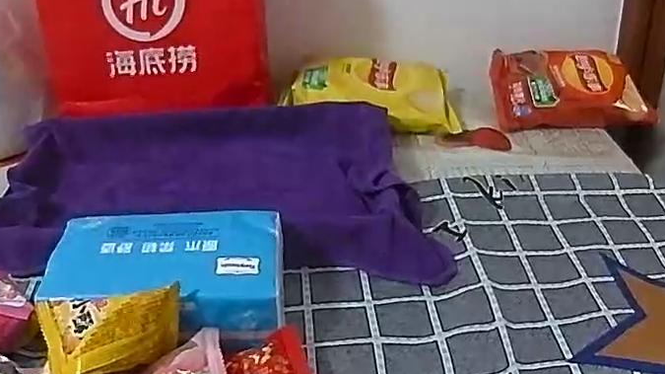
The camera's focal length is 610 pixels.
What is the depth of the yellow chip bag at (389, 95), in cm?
64.1
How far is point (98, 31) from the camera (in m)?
0.568
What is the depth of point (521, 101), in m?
0.631
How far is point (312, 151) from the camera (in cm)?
58.3
